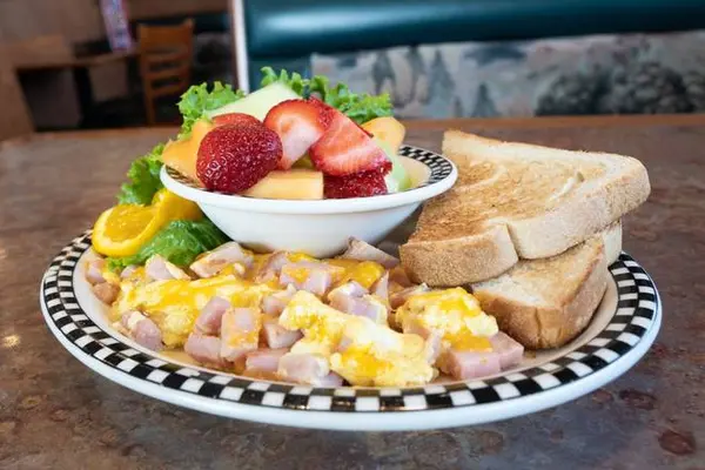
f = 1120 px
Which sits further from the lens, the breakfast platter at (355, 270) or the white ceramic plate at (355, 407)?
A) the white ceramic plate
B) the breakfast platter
B
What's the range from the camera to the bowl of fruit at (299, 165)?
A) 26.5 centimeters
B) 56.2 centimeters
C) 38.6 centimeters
B
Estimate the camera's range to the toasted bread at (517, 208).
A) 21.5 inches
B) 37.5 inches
A
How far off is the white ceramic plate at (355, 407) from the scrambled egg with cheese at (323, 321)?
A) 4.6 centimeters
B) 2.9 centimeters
A
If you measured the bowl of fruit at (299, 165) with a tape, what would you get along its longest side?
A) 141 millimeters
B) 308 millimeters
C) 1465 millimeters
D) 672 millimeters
A
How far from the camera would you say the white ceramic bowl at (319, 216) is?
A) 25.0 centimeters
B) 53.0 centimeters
B
